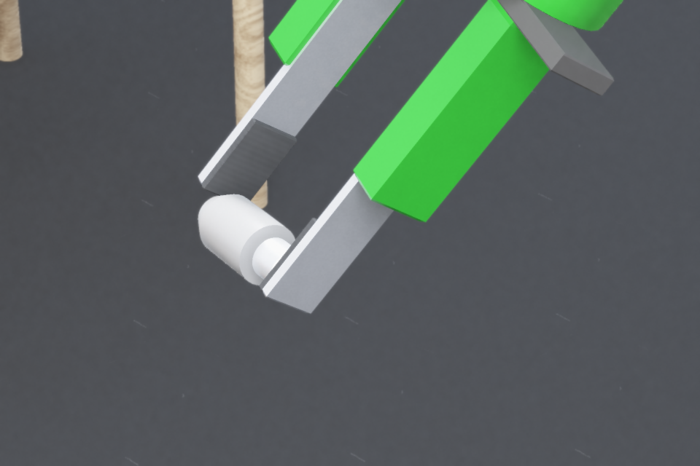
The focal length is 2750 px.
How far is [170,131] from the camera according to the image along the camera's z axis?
277.4cm

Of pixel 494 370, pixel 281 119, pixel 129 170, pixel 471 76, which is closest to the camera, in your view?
pixel 471 76

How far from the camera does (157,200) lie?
2674 mm

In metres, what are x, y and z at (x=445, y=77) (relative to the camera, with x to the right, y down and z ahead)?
(0.025, -0.041, 0.732)

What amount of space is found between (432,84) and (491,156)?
6.580 feet

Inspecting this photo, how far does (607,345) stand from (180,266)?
411mm

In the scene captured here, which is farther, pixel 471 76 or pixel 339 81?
pixel 339 81

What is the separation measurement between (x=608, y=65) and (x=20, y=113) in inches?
24.16

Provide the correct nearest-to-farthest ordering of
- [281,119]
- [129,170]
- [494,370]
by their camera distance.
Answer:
1. [281,119]
2. [494,370]
3. [129,170]

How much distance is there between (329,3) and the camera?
779 millimetres

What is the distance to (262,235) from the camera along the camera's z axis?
777mm

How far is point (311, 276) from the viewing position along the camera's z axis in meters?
0.76

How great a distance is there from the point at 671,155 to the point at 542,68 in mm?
2023

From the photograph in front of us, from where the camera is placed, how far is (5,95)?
2828 millimetres

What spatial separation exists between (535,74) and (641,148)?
2.03 meters

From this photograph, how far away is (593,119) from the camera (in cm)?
279.2

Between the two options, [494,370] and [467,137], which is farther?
[494,370]

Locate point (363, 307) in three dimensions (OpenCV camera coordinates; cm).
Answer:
(1.2, 6.9, 253.4)

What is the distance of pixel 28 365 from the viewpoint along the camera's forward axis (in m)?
2.46

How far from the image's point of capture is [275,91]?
789mm

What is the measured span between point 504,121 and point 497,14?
3.2cm

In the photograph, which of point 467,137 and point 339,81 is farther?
point 339,81

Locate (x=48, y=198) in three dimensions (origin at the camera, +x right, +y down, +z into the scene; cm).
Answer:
(-29.4, -3.4, 267.8)
